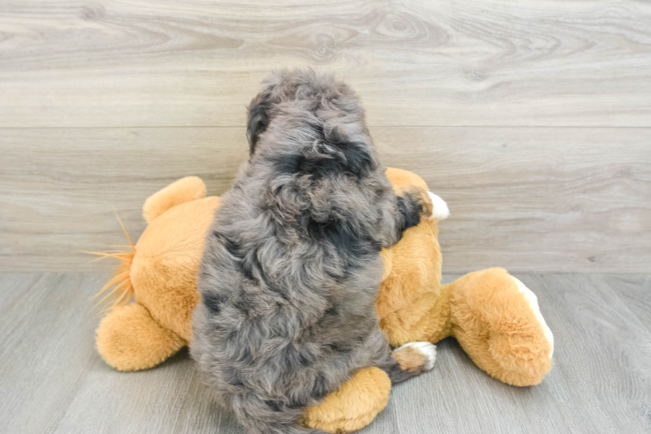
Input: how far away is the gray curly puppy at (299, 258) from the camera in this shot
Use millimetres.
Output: 424 millimetres
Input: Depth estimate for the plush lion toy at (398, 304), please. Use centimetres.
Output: 52.2 centimetres
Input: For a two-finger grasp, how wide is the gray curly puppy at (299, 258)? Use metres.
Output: 0.146 metres
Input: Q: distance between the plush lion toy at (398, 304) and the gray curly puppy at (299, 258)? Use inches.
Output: 5.8 inches
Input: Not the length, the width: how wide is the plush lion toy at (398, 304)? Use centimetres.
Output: 26.6 centimetres
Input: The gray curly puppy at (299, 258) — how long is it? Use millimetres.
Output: 295 millimetres
